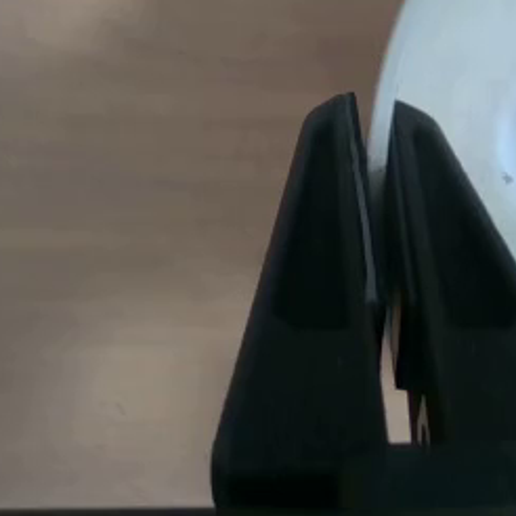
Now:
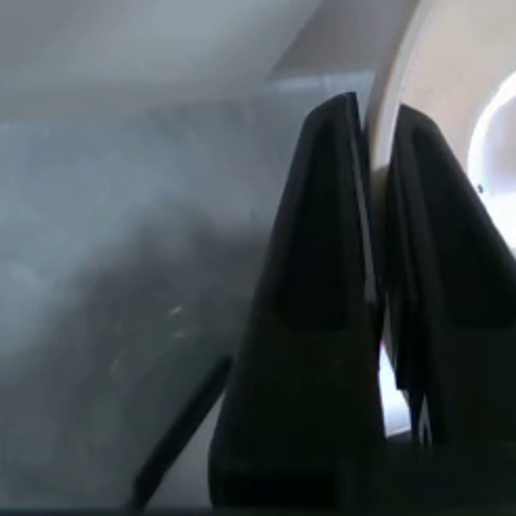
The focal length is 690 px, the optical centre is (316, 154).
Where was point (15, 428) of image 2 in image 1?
out of view
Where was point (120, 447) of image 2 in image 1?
out of view
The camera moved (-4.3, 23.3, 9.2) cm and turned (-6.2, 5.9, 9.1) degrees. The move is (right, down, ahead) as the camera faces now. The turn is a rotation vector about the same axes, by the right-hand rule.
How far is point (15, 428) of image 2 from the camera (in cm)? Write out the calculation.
In image 1: out of view, so can't triangulate
Depth by eye ≈ 69.7 cm
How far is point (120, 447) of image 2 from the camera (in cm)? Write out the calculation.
In image 1: out of view, so can't triangulate
Depth by eye ≈ 73.0 cm
